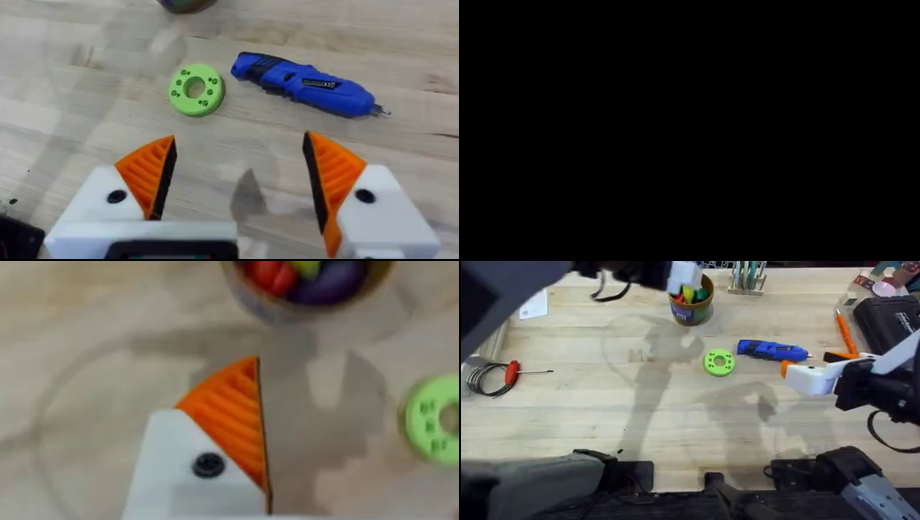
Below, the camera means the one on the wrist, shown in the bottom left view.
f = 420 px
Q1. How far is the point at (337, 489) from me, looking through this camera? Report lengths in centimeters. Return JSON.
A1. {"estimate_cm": 40.0}

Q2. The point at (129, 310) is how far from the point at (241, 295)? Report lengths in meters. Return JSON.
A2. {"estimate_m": 0.115}

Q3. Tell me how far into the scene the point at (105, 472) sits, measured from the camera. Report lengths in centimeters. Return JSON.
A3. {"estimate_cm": 39.9}

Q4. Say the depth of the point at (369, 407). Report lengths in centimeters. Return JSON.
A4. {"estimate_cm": 40.8}

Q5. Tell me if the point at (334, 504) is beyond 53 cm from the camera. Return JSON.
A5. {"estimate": false}

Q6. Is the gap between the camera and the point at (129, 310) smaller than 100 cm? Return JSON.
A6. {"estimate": true}

